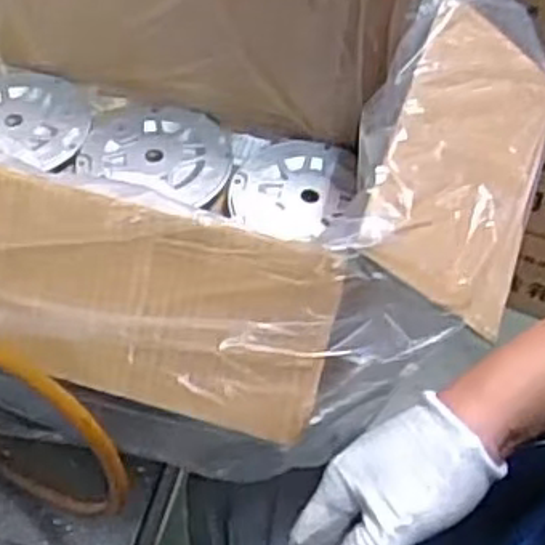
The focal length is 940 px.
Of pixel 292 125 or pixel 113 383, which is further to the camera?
pixel 292 125

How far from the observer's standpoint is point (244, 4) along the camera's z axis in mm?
759

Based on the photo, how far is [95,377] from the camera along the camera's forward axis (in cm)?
59.2

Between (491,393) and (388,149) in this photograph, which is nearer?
(491,393)

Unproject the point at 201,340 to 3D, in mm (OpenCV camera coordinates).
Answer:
(-43, 41, 566)

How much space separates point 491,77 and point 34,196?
0.32 meters

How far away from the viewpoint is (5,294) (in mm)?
586

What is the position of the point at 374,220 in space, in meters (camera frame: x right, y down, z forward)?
(0.061, -0.031, 0.560)

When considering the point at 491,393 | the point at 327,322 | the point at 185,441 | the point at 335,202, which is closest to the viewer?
the point at 491,393

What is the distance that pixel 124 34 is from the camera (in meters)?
0.83

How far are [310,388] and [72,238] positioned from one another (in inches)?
6.68

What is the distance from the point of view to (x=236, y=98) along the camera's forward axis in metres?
0.85

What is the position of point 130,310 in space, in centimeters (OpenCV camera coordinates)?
(-8.7, 2.3, 57.4)

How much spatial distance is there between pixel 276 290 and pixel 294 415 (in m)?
0.08

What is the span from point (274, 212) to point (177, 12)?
0.617 ft

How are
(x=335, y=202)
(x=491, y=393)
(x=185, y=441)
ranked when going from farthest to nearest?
(x=335, y=202) > (x=185, y=441) > (x=491, y=393)

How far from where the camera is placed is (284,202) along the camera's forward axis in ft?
2.63

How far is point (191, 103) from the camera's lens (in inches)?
34.20

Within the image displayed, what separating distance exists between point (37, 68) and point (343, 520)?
59.1 cm

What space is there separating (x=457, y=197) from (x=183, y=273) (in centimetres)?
18.3

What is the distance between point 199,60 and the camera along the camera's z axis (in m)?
0.83

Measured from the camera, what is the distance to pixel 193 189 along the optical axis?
2.682ft

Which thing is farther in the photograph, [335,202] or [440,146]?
[335,202]
